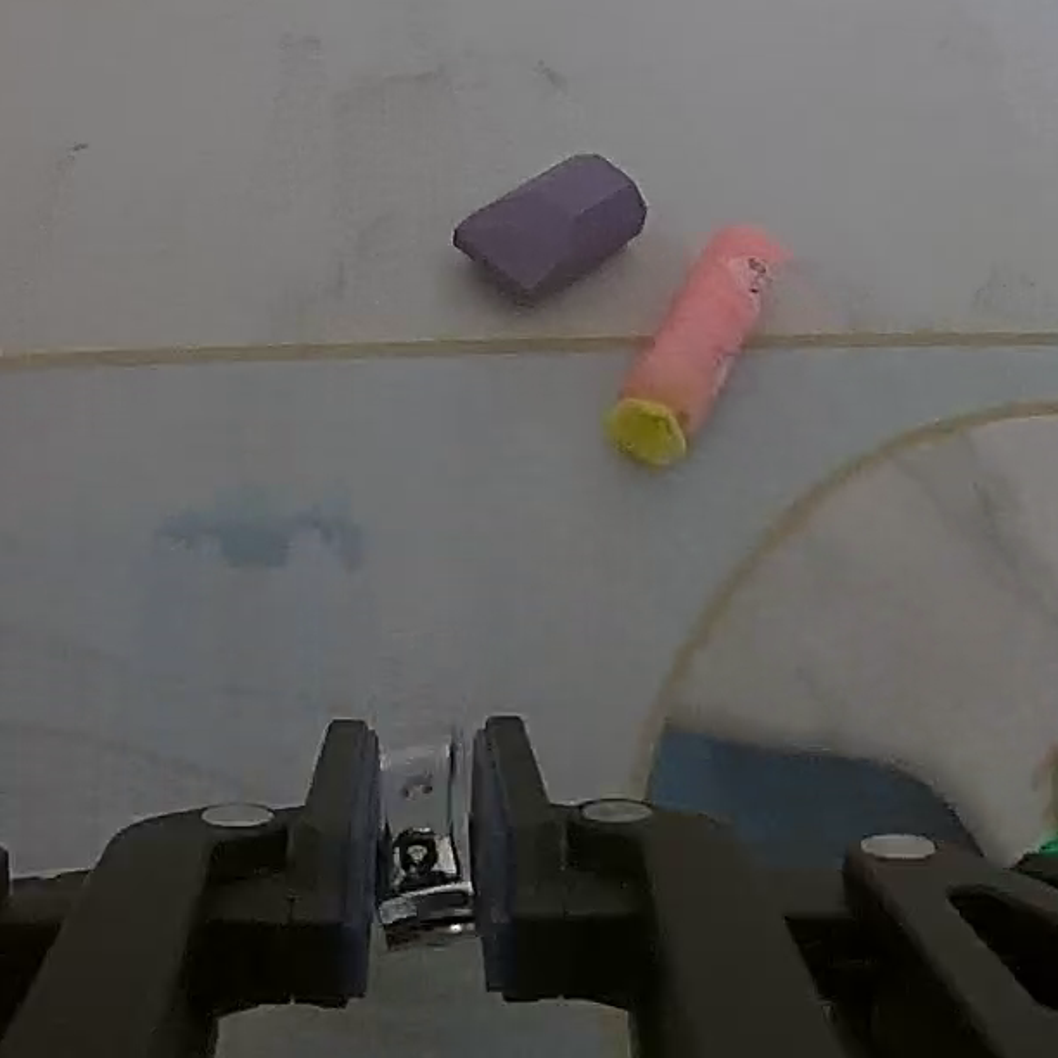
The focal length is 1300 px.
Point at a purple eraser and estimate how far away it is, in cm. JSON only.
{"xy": [564, 223], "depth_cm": 25.9}
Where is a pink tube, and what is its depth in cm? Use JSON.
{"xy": [678, 372], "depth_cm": 23.9}
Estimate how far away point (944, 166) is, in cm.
30.9
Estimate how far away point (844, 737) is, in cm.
20.9
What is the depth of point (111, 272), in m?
0.256
